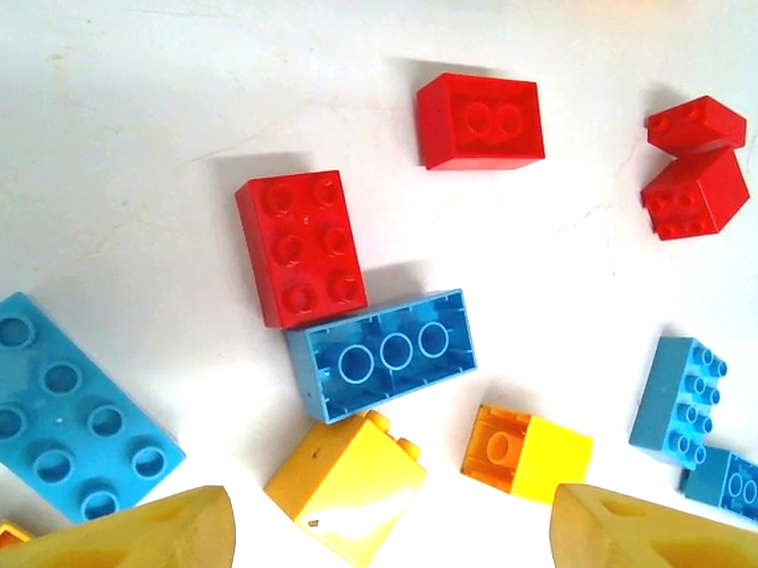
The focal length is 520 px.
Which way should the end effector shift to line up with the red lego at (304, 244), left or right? left
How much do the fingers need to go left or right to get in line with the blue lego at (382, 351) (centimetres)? left by 0.2 cm
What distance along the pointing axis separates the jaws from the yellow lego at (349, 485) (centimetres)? ~5.5 cm
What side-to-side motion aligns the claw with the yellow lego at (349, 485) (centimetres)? left by 1.2 cm
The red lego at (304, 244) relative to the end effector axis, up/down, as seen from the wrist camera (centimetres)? up by 2.1 cm
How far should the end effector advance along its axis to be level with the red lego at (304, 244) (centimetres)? ~9.1 cm
